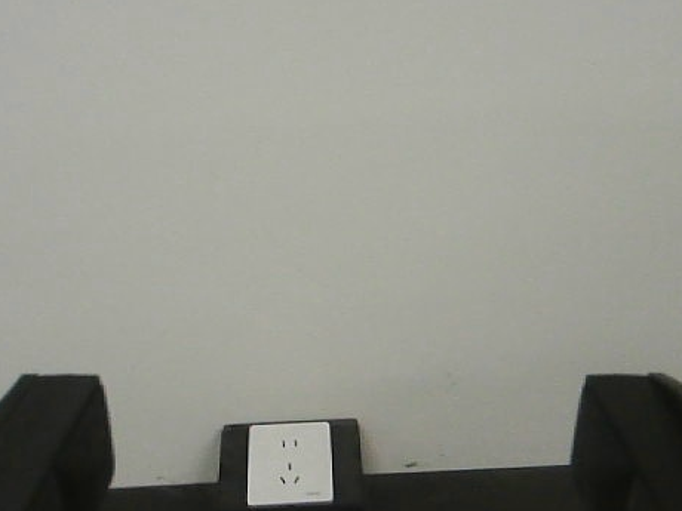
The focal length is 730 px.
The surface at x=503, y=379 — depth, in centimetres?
about 80.9 cm
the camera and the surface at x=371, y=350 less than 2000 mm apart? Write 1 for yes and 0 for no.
1
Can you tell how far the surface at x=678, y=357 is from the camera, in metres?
about 0.810 m
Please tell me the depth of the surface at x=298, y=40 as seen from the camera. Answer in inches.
about 27.8 in
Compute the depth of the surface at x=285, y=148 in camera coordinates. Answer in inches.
about 28.9 in
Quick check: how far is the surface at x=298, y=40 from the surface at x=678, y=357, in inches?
about 20.9 in
